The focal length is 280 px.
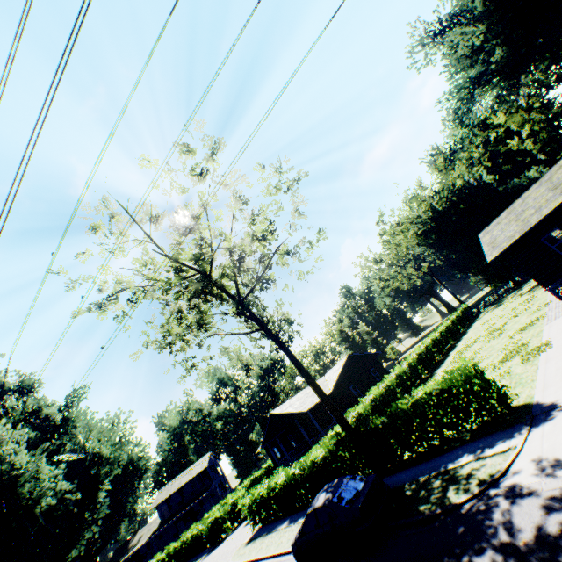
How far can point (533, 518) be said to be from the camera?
5.58 meters

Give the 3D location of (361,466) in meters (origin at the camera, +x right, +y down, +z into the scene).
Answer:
(3.97, 9.18, 13.88)

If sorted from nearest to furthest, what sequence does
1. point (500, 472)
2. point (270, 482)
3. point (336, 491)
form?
point (500, 472) → point (336, 491) → point (270, 482)

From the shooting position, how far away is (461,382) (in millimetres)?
10188

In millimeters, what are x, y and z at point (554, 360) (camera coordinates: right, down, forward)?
(10837, 3148, 11133)

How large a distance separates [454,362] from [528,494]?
2092 cm

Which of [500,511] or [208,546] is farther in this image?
[208,546]

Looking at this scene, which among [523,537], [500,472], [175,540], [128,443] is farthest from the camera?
[175,540]

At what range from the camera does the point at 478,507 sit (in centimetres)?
694

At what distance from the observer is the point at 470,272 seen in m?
46.7

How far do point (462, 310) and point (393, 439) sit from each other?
39250 mm

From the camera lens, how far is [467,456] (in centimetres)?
919

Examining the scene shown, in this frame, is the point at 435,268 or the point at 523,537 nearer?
the point at 523,537

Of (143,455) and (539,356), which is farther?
(143,455)

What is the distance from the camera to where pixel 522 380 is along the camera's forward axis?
11.6 meters

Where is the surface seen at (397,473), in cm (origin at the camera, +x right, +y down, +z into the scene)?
(494, 819, 1194)

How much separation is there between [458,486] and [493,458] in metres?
1.29

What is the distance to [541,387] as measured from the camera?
9977 millimetres

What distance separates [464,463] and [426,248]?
39.9 metres

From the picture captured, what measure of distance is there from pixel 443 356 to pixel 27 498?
130ft

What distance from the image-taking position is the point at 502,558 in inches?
209

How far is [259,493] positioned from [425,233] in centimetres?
4243

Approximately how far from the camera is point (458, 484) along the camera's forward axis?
26.8 feet
